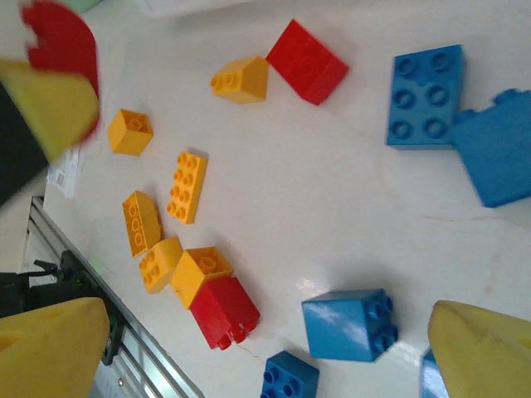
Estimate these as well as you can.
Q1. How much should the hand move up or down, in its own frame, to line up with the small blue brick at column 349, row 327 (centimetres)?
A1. 6.4 cm down

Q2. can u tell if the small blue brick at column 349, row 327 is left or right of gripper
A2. right

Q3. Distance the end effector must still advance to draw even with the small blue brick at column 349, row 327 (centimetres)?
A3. 5.3 cm

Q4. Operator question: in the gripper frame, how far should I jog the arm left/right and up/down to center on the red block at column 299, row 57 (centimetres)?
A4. 2.0 cm right, 6.0 cm up

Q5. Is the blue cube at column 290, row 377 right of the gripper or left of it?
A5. right

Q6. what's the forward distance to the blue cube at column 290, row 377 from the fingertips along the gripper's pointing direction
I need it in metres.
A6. 0.065 m

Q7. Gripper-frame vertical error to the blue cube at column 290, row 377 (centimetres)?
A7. 12.3 cm down

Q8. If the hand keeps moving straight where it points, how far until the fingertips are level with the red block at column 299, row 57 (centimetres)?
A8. 15.9 cm

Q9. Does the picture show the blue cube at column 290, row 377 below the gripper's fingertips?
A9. yes

